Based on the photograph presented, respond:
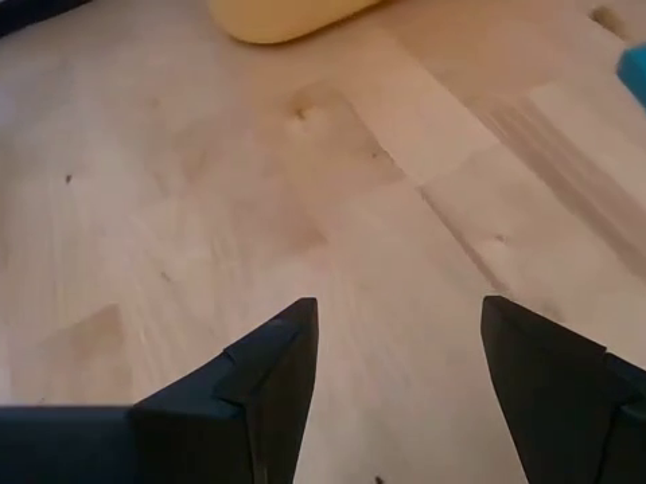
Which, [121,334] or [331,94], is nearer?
[121,334]

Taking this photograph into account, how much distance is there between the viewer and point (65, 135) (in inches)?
10.69

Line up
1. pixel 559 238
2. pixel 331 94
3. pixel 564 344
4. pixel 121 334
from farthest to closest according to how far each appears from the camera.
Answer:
pixel 331 94 > pixel 121 334 > pixel 559 238 > pixel 564 344

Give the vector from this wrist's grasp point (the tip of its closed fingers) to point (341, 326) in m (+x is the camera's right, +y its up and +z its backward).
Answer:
(-0.013, -0.012, -0.058)

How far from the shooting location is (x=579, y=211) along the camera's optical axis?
0.168m

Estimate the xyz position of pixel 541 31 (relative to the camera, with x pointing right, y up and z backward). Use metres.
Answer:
(0.120, 0.116, -0.229)

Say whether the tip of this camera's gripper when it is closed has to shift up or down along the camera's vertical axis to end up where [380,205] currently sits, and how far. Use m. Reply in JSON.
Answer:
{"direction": "up", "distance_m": 0.037}

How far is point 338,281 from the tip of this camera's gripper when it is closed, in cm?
7.0

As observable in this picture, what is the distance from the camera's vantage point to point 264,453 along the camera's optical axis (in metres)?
0.066

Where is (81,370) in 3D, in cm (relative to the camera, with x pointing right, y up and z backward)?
(-9.7, -5.2, -18.3)

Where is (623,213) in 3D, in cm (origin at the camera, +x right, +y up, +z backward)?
(12.0, 1.2, -16.3)

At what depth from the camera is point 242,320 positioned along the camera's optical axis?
17.7cm

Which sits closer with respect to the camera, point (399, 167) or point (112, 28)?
point (399, 167)

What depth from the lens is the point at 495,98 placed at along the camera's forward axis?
8.30 inches

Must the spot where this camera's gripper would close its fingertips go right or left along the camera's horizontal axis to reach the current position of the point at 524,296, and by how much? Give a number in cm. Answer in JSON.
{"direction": "right", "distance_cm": 5.4}

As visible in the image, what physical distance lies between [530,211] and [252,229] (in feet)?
0.397

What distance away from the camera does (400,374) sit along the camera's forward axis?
0.496 ft

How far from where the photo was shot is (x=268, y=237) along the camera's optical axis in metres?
0.197

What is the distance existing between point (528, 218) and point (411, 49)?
0.424 ft

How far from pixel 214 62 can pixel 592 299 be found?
24.8 cm

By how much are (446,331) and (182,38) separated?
0.264 meters

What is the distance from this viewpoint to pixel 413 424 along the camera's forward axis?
0.141 meters

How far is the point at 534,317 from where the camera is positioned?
86 mm

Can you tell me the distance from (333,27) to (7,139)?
0.689ft

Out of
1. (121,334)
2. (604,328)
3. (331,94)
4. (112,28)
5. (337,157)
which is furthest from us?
(112,28)

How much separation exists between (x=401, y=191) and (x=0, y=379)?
0.185 meters

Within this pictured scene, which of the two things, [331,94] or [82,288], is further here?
[331,94]
